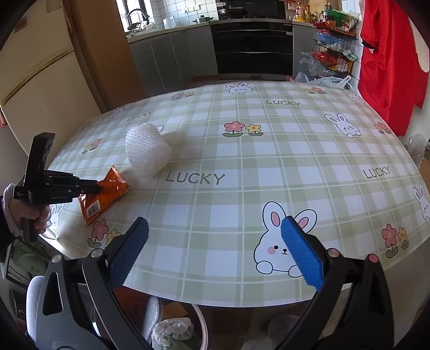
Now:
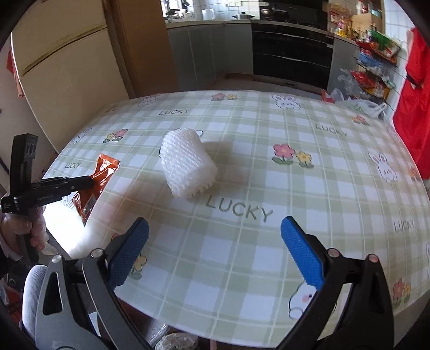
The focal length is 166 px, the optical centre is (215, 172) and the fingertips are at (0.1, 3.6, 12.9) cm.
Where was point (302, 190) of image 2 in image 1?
[252, 153]
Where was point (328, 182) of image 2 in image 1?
[279, 144]
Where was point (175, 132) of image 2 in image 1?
[135, 127]
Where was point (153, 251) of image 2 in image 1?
[125, 226]
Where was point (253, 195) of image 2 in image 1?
[205, 165]
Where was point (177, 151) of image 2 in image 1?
[136, 140]
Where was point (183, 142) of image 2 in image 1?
[141, 132]
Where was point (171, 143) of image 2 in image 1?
[131, 136]
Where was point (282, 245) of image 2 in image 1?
[236, 201]
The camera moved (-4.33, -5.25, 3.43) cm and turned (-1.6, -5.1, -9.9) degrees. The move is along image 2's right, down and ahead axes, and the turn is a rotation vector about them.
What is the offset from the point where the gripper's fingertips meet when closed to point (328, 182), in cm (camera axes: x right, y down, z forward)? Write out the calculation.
Match in image 1: (279, 144)
Lens distortion: too large to triangulate
Estimated depth ≈ 23.0 cm
Right of the camera ≈ 18.9 cm
Down from the camera ≈ 1.7 cm
Offset = (right, down, depth) - fingertips = (18.9, 1.7, 23.0) - (0.1, 3.6, 12.9) = (18.8, -1.9, 10.1) cm
Is that point where the fingertips would close? no
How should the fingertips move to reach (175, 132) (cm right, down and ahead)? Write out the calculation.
Match in image 1: (135, 127)
Lens distortion: too large to triangulate
Estimated depth ≈ 25.0 cm
Right of the camera ≈ -6.3 cm
Down from the camera ≈ -6.3 cm
Offset = (right, down, depth) - fingertips = (-6.3, -6.3, 25.0) - (0.1, 3.6, 12.9) = (-6.4, -9.9, 12.1) cm
Is that point where the fingertips would close? no
